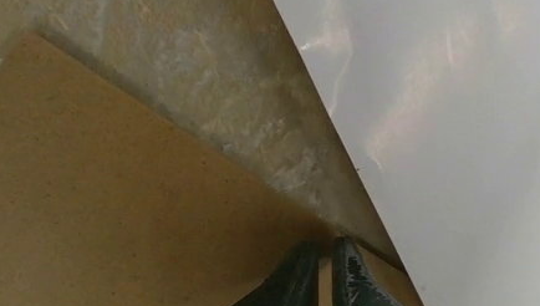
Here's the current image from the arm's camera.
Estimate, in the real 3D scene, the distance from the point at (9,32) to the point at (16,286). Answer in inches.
2.4 inches
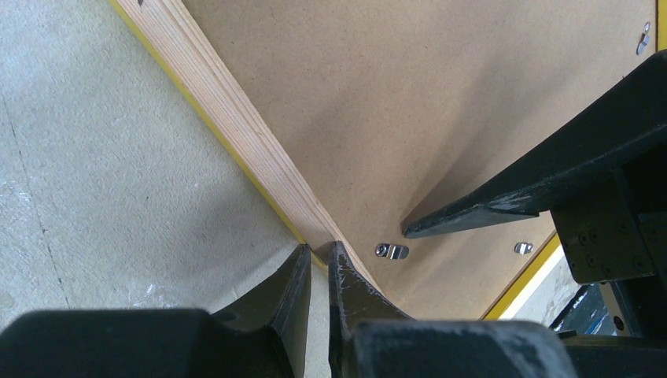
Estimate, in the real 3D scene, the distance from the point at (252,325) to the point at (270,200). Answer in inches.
3.0 inches
